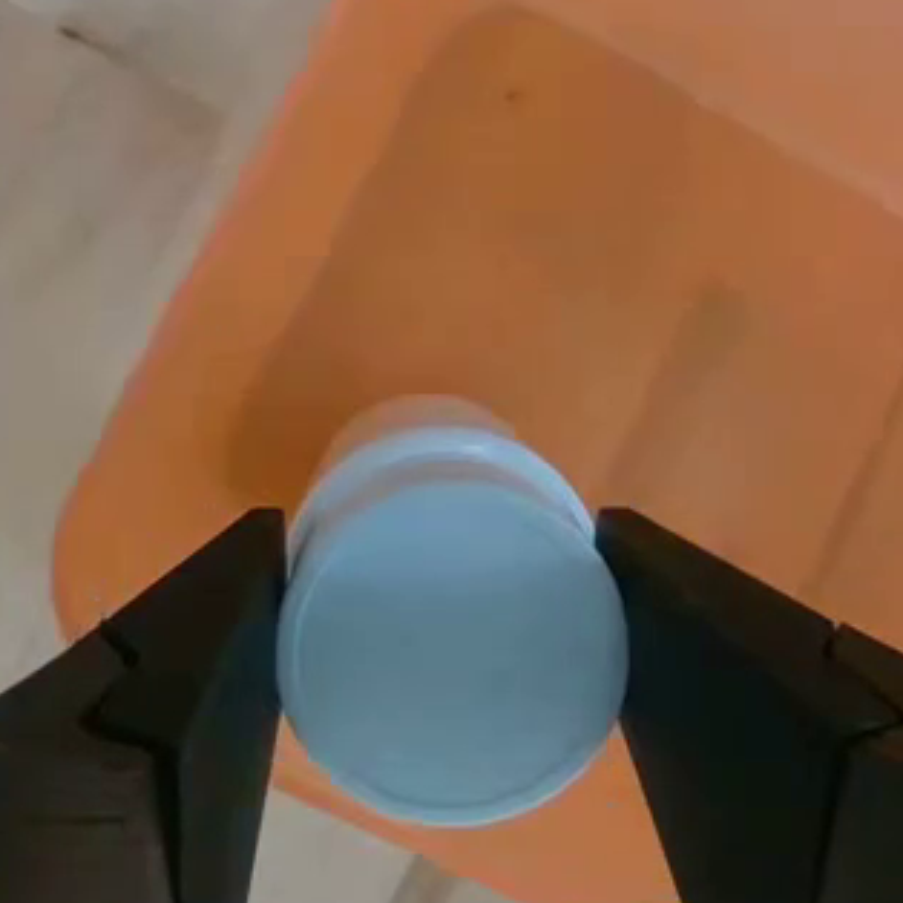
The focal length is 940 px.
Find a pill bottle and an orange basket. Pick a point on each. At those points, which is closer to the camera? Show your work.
Pill bottle: pixel (452, 645), depth ~ 9.0 cm
Orange basket: pixel (809, 435), depth ~ 17.3 cm
Depths: 9.0 < 17.3
Closer to the camera: pill bottle
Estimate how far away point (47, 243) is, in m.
0.163
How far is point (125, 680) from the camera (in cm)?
6.6
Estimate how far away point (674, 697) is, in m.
0.084
